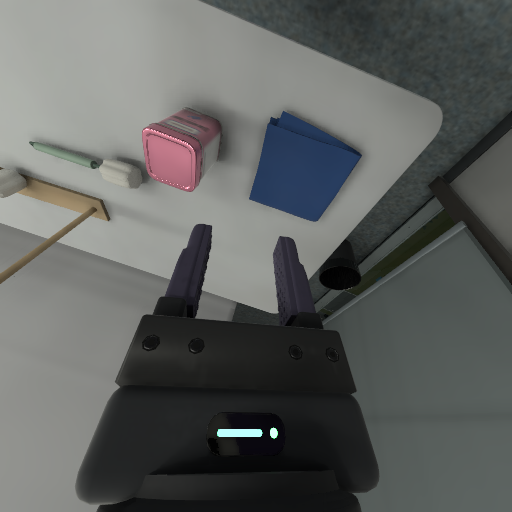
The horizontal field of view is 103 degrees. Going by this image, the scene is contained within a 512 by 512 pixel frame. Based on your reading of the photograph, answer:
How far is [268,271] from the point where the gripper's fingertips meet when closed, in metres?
0.48

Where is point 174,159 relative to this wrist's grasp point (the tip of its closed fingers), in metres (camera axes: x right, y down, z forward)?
(-0.107, -0.125, 0.154)

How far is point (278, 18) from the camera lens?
0.74 m

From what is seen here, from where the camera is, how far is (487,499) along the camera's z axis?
496 millimetres

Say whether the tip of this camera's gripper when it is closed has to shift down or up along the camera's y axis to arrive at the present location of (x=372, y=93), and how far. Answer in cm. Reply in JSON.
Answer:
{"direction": "up", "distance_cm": 21.3}

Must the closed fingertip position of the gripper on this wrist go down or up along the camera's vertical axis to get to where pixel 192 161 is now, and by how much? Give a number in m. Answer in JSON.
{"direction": "up", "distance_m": 0.120}

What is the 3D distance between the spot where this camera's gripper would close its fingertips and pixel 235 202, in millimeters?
344

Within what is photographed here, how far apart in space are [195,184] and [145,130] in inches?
3.42

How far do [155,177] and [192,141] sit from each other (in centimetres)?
8.7

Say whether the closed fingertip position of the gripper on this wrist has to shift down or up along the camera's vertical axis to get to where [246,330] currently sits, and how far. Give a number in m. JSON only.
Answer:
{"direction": "down", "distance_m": 0.035}

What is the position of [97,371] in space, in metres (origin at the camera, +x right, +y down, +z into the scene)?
(-0.580, 0.422, 0.743)

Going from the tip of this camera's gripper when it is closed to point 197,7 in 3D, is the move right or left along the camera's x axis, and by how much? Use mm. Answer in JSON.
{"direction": "left", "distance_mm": 66}

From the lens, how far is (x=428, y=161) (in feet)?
3.15

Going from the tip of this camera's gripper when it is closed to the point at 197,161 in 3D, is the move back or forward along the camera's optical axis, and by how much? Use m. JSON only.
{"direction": "forward", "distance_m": 0.153}

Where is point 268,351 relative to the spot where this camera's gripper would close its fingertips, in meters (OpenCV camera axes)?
(0.011, 0.040, -0.065)

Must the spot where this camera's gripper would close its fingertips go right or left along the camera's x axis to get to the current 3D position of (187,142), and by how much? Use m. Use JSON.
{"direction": "left", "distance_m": 0.082}

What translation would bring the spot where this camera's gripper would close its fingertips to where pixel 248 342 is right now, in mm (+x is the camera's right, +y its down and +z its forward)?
(5, 38, -65)

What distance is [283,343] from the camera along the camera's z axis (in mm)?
67

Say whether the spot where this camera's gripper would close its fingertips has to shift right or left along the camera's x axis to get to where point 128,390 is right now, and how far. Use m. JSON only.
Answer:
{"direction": "left", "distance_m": 0.024}

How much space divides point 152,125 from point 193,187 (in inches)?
3.51
